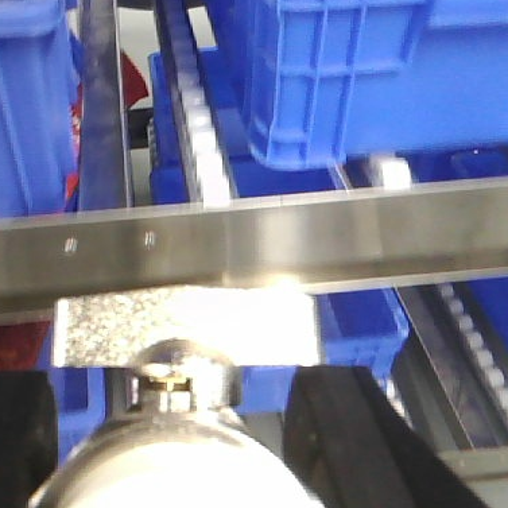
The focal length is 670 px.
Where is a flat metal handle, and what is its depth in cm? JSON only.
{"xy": [189, 330], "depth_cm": 12.4}
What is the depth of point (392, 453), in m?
0.090
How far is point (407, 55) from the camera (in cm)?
47.8
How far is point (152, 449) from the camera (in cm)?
9.9
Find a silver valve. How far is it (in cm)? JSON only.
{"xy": [178, 499], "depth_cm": 9.4}
